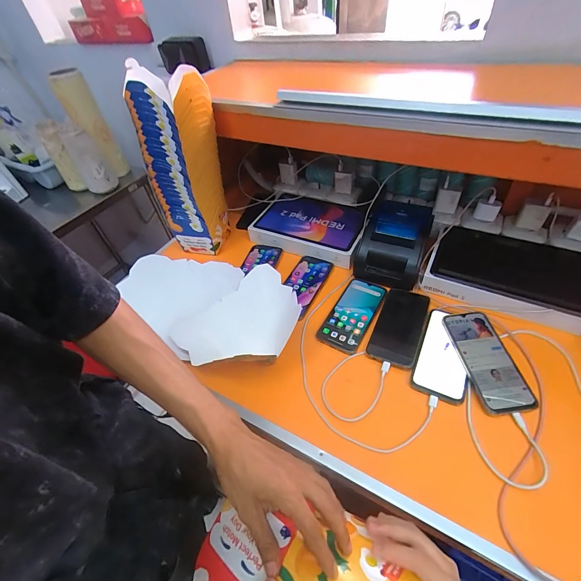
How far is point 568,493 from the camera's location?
366 mm

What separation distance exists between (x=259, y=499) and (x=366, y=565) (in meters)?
0.120

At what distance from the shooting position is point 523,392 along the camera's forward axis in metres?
0.450

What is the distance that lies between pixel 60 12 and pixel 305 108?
1359mm

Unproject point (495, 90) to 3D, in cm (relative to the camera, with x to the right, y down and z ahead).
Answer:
(40.0, -38.9, 58.7)

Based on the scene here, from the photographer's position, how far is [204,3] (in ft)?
2.683

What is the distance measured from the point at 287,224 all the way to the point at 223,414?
21.28 inches

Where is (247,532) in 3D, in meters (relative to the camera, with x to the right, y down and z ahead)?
(-0.045, 0.250, 0.311)

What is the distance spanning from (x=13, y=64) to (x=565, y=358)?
200.6 centimetres

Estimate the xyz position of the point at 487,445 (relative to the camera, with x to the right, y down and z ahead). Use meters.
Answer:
(0.274, 0.215, 0.415)

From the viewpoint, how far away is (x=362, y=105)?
1.578 ft

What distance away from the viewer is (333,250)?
0.677 meters

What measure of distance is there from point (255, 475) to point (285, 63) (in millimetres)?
889

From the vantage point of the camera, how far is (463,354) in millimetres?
493

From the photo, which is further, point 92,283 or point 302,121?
point 302,121

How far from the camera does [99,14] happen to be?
955 mm

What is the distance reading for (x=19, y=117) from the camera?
1308mm

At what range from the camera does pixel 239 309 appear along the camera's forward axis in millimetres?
569

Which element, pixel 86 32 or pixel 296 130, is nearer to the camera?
pixel 296 130

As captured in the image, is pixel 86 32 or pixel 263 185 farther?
pixel 86 32

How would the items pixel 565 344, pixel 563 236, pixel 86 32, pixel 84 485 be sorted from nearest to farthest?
pixel 84 485 → pixel 565 344 → pixel 563 236 → pixel 86 32

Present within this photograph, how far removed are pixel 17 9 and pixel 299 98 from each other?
138.8cm

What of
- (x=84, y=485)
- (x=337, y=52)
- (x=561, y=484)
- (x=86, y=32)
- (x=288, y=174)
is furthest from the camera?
(x=86, y=32)
